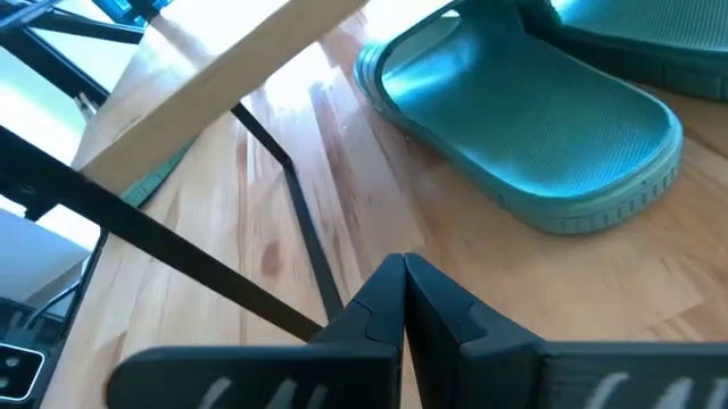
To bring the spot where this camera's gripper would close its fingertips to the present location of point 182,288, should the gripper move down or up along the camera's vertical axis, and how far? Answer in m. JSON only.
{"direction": "down", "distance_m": 0.050}

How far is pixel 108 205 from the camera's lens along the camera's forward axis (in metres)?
0.102

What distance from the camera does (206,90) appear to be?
97 millimetres

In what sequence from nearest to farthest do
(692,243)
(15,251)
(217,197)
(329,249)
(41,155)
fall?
(41,155) → (692,243) → (329,249) → (217,197) → (15,251)

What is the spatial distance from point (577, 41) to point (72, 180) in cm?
25.3

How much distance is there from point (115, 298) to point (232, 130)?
8.60 inches

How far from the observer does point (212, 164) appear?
420 millimetres

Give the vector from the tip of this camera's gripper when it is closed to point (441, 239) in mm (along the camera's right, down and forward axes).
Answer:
(30, 0, 97)

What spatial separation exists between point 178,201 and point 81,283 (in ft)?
0.466

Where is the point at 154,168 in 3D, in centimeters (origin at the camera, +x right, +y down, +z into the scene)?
(-6.0, -1.0, 10.2)

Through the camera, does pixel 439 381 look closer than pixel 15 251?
Yes

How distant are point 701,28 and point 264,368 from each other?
0.238 m

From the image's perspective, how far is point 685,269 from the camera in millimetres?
142

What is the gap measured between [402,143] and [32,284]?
3125 millimetres

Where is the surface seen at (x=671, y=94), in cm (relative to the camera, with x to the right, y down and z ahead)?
(15.5, -5.7, 18.7)

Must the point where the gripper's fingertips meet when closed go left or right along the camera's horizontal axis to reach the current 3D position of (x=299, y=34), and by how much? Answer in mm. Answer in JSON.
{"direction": "left", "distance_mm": 29}

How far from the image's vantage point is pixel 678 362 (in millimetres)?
35

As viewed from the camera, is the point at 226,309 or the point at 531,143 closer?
the point at 531,143

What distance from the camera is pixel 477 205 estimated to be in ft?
0.683

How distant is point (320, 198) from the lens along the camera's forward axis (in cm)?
28.3

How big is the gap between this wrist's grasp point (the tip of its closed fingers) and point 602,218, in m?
0.100

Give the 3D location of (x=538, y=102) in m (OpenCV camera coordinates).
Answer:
(0.091, -0.055, 0.198)

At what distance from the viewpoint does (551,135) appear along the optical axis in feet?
0.599

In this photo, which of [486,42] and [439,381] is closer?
[439,381]

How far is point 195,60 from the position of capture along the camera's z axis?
4.13 inches

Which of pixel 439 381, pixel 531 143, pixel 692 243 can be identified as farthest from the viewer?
pixel 531 143

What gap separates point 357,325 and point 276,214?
9.71 inches
